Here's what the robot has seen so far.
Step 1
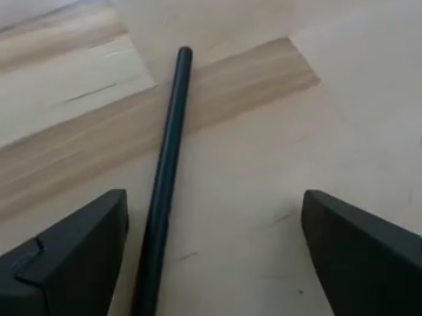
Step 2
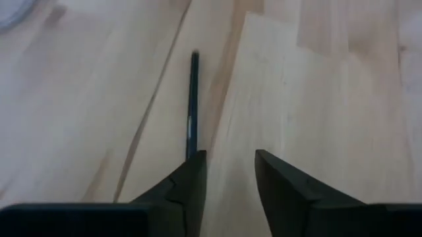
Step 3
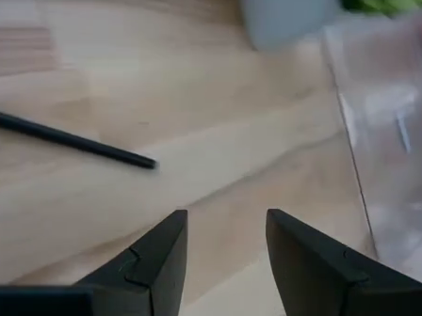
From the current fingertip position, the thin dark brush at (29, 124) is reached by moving 8 cm to the left, 3 cm up and 3 cm forward.
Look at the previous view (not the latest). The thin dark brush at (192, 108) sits 4 cm from the gripper's fingertips.
